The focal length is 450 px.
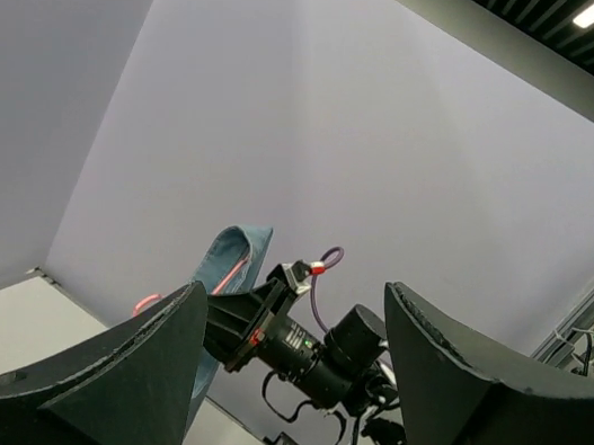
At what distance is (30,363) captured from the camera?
88.8 centimetres

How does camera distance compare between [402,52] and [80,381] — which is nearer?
[80,381]

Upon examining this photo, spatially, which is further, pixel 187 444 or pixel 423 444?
pixel 187 444

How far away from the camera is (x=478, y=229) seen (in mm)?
830

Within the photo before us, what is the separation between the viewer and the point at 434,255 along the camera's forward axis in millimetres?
863

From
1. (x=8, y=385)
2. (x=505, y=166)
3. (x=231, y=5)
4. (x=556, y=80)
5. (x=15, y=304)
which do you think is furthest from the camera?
(x=556, y=80)

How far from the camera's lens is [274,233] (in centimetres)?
95.2

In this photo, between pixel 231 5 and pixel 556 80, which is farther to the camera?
pixel 556 80

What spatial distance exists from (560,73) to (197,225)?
3.05m

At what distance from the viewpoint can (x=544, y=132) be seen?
76.8 cm

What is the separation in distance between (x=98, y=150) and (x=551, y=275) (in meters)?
1.00

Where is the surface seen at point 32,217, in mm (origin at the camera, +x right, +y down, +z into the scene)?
(-597, -10, 1012)

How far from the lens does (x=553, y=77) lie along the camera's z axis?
303.0 cm

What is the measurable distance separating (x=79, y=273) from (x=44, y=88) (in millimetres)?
482

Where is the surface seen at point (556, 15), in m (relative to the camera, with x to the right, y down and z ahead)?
(1.633, -1.306, 2.762)

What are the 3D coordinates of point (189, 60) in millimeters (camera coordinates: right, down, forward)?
(-221, -335, 933)

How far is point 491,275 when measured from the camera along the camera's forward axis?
0.84 metres

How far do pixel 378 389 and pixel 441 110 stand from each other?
532 millimetres

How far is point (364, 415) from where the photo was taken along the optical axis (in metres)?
0.50

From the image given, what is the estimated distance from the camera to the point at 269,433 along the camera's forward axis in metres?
1.08

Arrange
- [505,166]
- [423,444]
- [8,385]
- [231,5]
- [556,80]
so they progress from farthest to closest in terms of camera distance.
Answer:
[556,80] → [231,5] → [505,166] → [423,444] → [8,385]

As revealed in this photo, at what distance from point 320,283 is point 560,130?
53.5 cm

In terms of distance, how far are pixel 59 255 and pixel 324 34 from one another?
838 mm
